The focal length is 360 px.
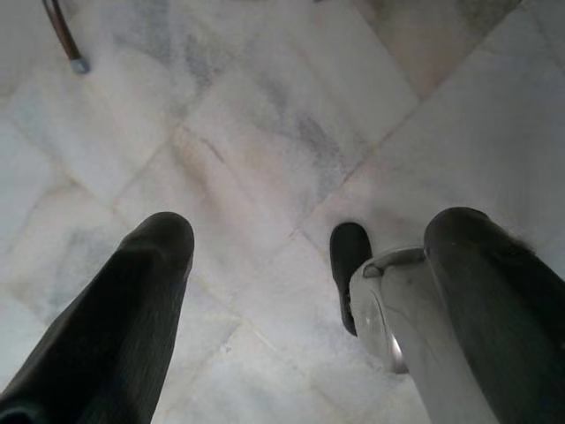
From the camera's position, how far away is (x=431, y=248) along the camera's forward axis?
0.099 meters

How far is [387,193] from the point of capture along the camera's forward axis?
59.8cm

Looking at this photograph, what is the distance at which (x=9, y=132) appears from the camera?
0.629 meters

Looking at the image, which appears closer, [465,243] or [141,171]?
[465,243]

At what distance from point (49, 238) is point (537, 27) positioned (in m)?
0.906

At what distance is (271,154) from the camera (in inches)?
23.91

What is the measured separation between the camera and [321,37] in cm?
59.3

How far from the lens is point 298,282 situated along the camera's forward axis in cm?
61.3

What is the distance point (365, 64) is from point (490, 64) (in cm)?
20.3

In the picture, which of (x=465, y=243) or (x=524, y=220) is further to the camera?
(x=524, y=220)

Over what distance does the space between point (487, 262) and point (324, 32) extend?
0.604 m

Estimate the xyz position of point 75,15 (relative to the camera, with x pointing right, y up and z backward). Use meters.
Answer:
(-0.360, 0.338, -0.610)

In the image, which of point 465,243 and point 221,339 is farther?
point 221,339

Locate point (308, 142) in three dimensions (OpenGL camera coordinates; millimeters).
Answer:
(40, 116, -602)

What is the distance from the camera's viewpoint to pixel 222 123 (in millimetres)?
609

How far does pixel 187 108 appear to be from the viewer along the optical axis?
0.611m
